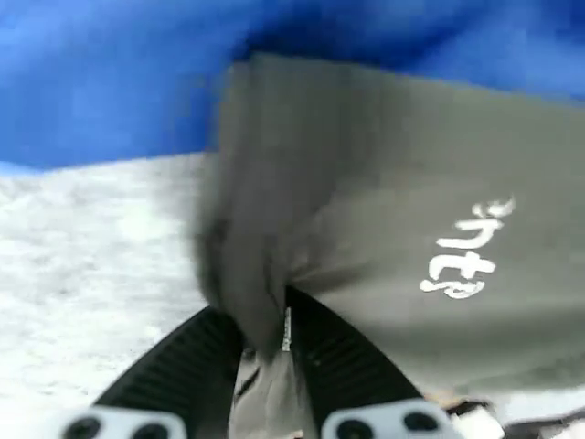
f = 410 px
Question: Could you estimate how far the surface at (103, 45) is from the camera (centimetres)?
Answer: Depth: 6.3 cm.

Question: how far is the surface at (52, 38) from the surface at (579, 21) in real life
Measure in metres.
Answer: 0.091 m or so.

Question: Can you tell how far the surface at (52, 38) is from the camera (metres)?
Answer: That's 0.061 m.

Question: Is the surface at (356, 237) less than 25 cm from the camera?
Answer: Yes.

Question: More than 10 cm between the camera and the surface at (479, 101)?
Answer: No.

